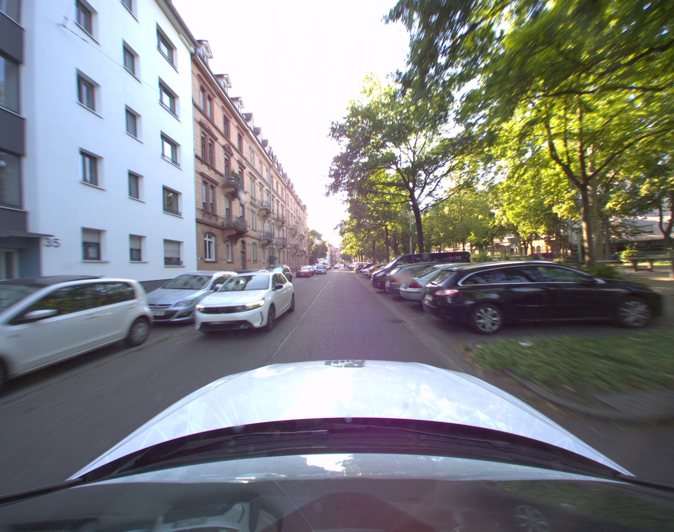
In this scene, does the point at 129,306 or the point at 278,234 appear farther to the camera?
the point at 278,234

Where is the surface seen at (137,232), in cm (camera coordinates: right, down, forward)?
(-978, -150, 1207)

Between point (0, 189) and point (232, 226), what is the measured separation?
14.7 meters

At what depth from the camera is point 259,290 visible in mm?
6371

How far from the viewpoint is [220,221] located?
20673 mm

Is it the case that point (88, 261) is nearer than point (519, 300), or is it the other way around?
point (519, 300)

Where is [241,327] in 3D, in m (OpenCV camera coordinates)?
(-2.24, 1.38, 5.63)

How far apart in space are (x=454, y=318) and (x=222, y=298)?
16.8 ft

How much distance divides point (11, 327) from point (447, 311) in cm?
693

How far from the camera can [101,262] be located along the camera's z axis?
1021 centimetres

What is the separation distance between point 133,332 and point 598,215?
27.5 meters

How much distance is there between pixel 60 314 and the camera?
3919 millimetres

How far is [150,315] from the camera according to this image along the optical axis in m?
6.01

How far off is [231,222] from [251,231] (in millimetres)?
6819

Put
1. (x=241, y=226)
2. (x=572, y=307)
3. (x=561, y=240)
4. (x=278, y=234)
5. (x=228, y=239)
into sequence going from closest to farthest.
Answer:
(x=572, y=307), (x=228, y=239), (x=241, y=226), (x=278, y=234), (x=561, y=240)

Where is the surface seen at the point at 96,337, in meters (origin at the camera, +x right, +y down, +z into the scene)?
(-4.37, 1.29, 4.50)

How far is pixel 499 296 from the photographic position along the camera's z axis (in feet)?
17.3

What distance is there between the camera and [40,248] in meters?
8.25

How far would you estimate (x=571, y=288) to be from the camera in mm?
5122

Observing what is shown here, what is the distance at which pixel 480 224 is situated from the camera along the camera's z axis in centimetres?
2844

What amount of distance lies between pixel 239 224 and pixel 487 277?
2130 centimetres

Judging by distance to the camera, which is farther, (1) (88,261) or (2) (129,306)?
(1) (88,261)

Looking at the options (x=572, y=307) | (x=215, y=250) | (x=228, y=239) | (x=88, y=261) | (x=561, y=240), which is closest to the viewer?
(x=572, y=307)
